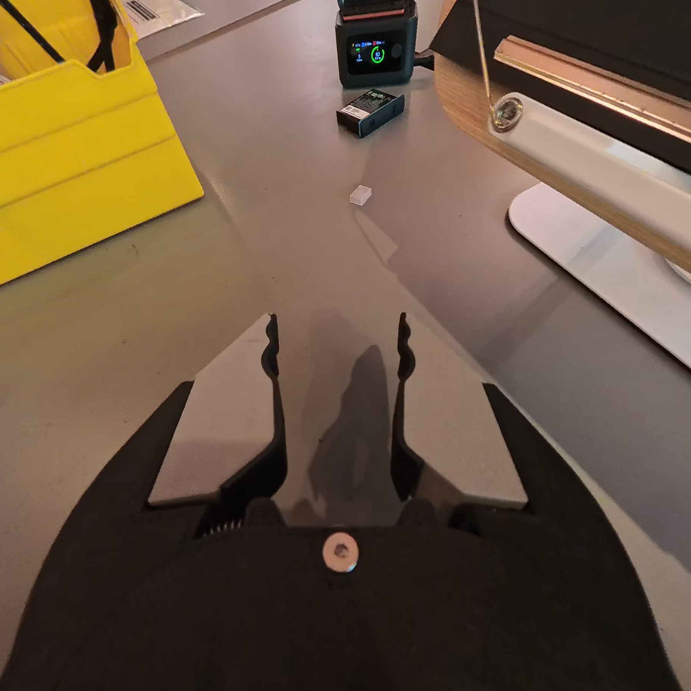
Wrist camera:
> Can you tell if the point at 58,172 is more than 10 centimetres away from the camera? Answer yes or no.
yes
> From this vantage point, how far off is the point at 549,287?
roughly 19.3 centimetres
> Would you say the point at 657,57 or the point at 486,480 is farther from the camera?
the point at 657,57
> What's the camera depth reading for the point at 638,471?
roughly 14.5 centimetres
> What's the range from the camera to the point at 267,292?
roughly 21.0 centimetres
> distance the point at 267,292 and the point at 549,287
roughly 18.3 centimetres
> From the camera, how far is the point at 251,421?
roughly 7.8 centimetres
